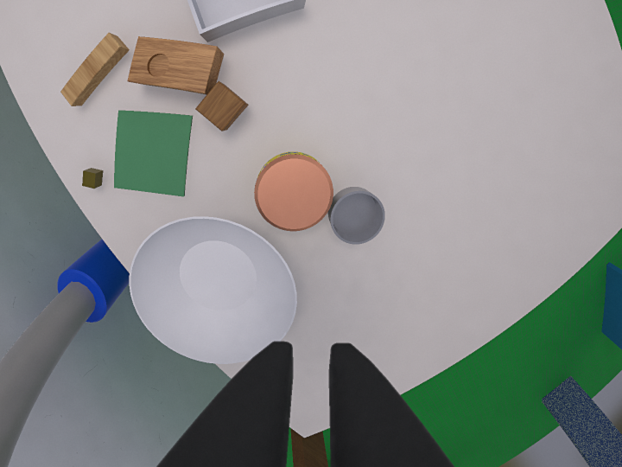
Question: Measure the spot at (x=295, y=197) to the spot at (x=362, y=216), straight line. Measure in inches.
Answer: 4 inches

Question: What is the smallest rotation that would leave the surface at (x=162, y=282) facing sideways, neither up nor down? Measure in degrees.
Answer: 44 degrees

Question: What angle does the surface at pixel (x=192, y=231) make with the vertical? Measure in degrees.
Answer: 42 degrees

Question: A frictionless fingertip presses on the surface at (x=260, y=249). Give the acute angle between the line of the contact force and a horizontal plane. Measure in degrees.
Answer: 41 degrees

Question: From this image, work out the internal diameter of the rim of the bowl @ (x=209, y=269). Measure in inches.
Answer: 8 inches

